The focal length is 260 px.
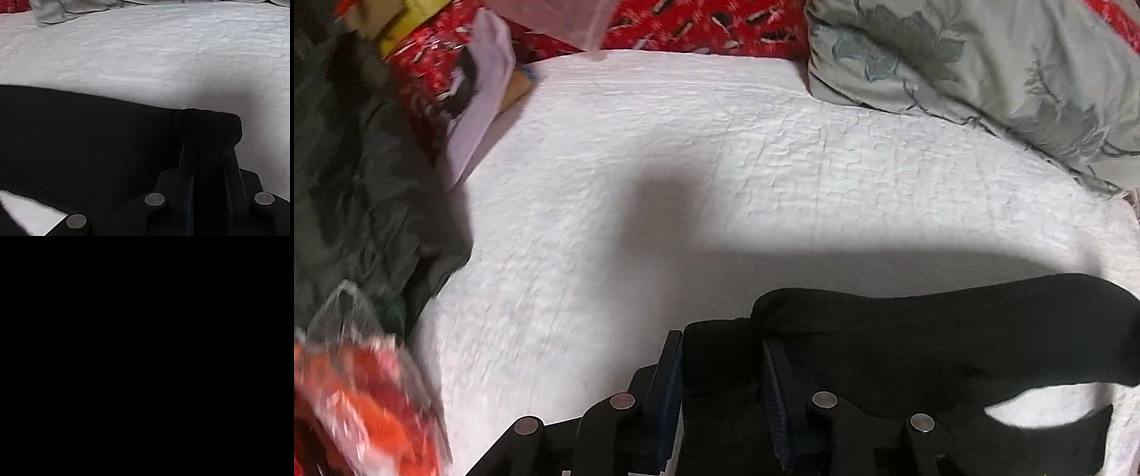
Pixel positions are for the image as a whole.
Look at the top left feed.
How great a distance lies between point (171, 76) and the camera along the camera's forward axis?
0.271 m

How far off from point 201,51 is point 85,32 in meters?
0.206

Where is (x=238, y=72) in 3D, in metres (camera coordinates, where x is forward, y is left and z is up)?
(0.241, -0.093, 0.046)

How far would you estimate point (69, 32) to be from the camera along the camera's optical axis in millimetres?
407

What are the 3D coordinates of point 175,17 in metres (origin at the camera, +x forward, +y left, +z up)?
(0.322, -0.038, 0.133)

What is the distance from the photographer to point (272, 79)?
0.222 meters

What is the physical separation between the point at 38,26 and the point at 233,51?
40.9cm

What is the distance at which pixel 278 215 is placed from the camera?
0.067 m

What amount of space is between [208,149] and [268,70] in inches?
6.36

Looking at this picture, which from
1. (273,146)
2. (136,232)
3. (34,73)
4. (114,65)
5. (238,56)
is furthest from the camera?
(34,73)

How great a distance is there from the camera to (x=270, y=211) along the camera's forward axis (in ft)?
0.226

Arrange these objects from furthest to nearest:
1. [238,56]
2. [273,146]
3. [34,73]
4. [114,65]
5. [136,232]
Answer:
[34,73] > [114,65] > [238,56] > [273,146] > [136,232]

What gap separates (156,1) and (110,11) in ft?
0.264

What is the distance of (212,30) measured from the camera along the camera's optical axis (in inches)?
11.17

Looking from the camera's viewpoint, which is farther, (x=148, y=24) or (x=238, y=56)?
(x=148, y=24)

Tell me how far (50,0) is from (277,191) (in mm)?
474

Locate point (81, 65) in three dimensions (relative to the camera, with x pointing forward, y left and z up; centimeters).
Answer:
(33.8, 8.9, 6.8)

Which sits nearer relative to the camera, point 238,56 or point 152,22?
point 238,56

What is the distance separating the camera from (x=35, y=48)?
42.6cm

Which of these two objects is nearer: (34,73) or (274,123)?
(274,123)

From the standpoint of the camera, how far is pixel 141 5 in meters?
0.377

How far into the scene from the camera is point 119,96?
282 mm

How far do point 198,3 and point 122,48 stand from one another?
128 mm
